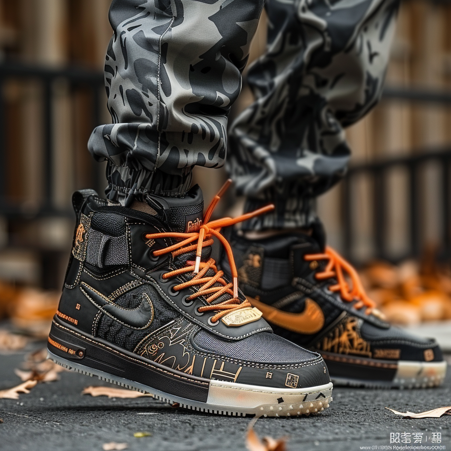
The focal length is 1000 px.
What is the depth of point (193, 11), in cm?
101.6
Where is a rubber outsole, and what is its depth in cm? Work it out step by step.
Pixel: (225, 395)
Edge pixels: (49, 357), (327, 407)
Size in pixels = √((327 - 49)² + (407 - 357)²) = 282 px
True size ≈ 27.6 cm
Depth = focal length × true size / size in pixels = 1000 × 27.6 / 282 = 97.9 cm
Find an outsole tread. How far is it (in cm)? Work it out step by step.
Pixel: (258, 412)
Edge pixels: (49, 357), (323, 409)
Size in pixels = √((323 - 49)² + (409 - 357)²) = 279 px
True size ≈ 27.5 cm
Depth = focal length × true size / size in pixels = 1000 × 27.5 / 279 = 98.6 cm
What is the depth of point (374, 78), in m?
1.286
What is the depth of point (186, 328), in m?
1.011
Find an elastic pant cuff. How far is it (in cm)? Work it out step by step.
Pixel: (144, 184)
Edge pixels: (109, 184), (190, 183)
Size in pixels = √((190 - 109)² + (184 - 183)²) = 81 px
True size ≈ 8.5 cm
Depth = focal length × true size / size in pixels = 1000 × 8.5 / 81 = 104.9 cm
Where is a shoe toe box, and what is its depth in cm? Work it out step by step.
Pixel: (267, 360)
Edge pixels: (193, 341), (328, 376)
Size in pixels = √((328 - 193)² + (376 - 341)²) = 139 px
True size ≈ 13.9 cm
Depth = focal length × true size / size in pixels = 1000 × 13.9 / 139 = 100.0 cm
